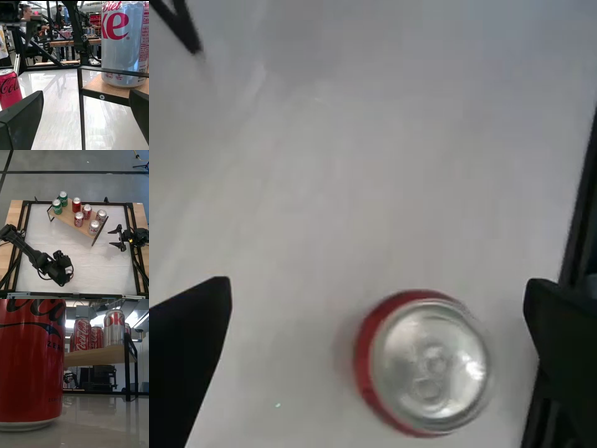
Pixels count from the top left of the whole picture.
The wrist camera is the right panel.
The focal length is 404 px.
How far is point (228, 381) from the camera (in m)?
0.290
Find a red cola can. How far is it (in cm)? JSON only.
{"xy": [423, 365], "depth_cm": 17.5}
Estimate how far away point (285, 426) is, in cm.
28.7
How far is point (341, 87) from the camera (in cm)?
34.6
